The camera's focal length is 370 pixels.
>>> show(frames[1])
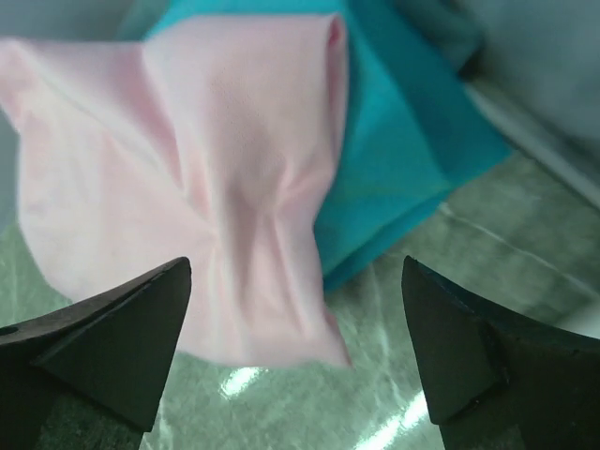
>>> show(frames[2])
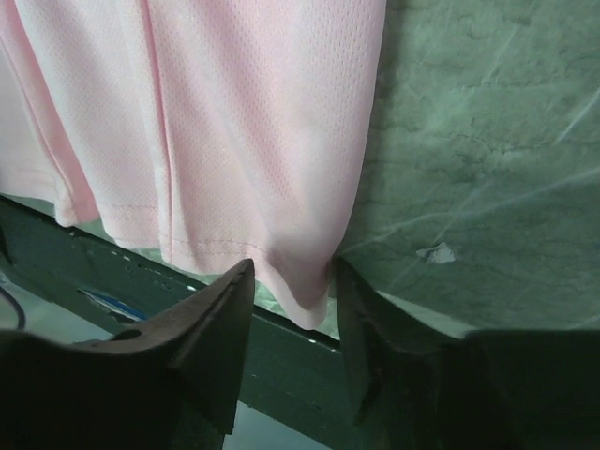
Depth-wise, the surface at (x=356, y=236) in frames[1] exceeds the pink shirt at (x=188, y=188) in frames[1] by 3.4 cm.
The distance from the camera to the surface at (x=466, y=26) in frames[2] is 8.5 cm.
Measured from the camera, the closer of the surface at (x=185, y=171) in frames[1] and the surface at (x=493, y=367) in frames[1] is the surface at (x=493, y=367) in frames[1].
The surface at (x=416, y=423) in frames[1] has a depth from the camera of 26.3 cm.
